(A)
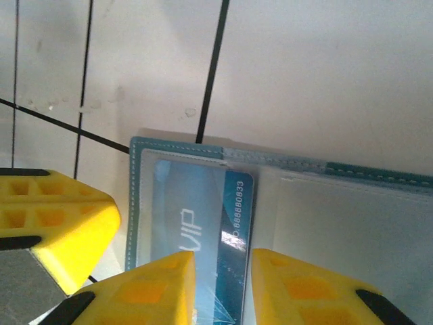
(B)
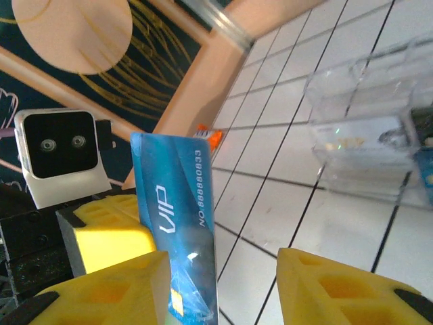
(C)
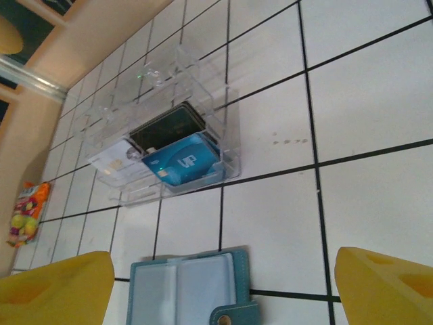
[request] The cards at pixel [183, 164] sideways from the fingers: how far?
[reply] Left 0.038 meters.
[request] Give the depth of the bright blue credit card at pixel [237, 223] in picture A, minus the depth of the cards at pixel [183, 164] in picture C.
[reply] -0.168 meters.
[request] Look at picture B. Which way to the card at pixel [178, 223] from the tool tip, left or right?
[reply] Left.
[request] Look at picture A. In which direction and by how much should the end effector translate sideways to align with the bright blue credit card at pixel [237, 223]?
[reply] Right 0.007 meters.
